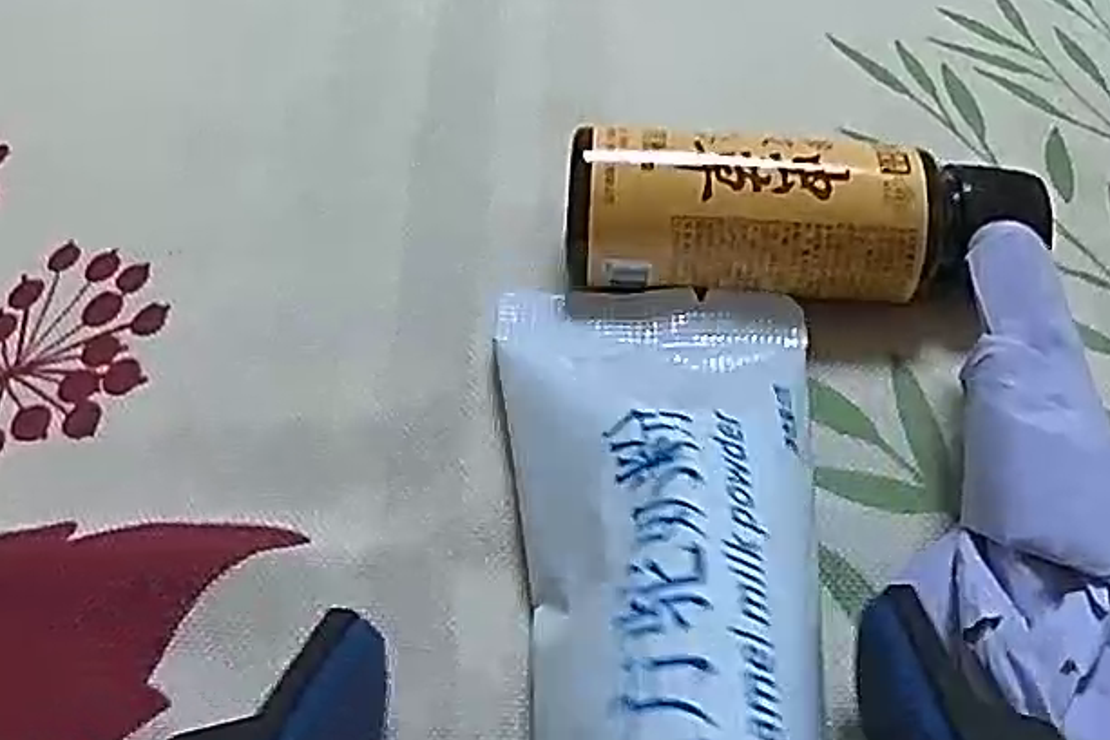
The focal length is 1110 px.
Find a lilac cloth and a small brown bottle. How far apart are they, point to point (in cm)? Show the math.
Lilac cloth: pixel (1038, 585), depth ≈ 12.0 cm
Small brown bottle: pixel (667, 208), depth ≈ 14.9 cm
Gap in the image plane ≈ 6.2 cm
Depth gap = 14.9 - 12.0 = 2.9 cm
Straight-line distance = √(gap in the image plane² + depth gap²) = √(6.2² + 2.9²) = 6.8 cm
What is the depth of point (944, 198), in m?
0.152
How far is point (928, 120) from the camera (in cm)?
19.4
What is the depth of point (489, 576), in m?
0.138
